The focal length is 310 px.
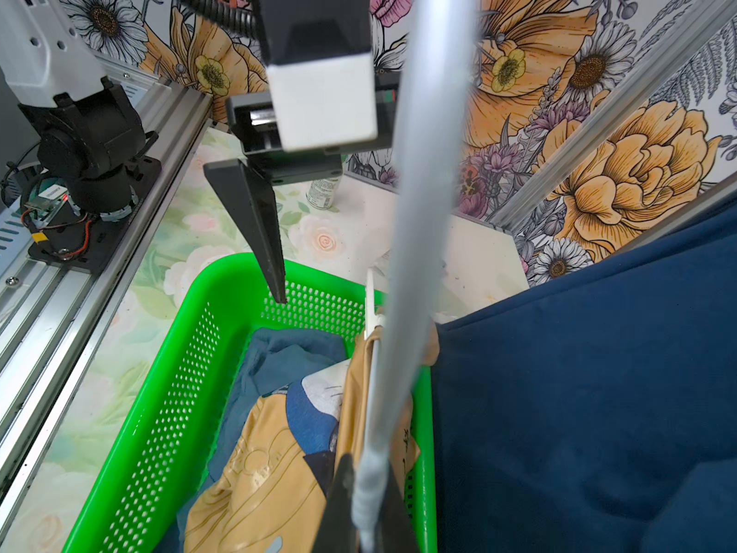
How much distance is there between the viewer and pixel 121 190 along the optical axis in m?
0.372

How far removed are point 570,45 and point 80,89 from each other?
67.9 centimetres

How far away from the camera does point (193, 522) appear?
22.4cm

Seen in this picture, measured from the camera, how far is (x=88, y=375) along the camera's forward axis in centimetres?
30.7

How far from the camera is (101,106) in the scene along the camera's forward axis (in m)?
0.303

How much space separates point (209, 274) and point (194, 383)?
0.343 ft

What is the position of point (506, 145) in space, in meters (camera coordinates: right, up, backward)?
(0.289, 0.254, -0.668)

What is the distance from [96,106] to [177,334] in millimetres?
226

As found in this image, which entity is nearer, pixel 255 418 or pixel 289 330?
pixel 255 418

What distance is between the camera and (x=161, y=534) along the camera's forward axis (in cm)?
26.3

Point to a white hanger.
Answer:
(420, 240)

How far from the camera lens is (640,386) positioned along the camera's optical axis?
25.2 centimetres

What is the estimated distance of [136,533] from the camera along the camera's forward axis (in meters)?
0.232

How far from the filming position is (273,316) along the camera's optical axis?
38.7 centimetres

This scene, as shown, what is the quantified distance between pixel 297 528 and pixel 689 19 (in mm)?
803

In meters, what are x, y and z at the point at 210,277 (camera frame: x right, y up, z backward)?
(-0.159, -0.001, -0.307)

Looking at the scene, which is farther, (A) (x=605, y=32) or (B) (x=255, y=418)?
(A) (x=605, y=32)

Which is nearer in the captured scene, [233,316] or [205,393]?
[205,393]
